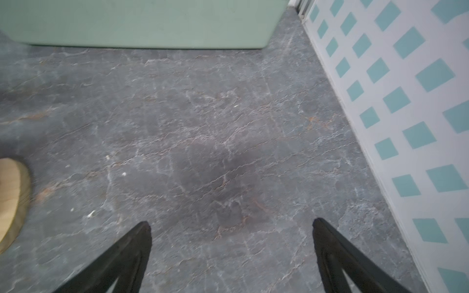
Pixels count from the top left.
* **the grey-green lidded box located at x=152, y=25 relative to gripper:** Left: 11.7cm; up: 12.3cm; forward: 22.0cm
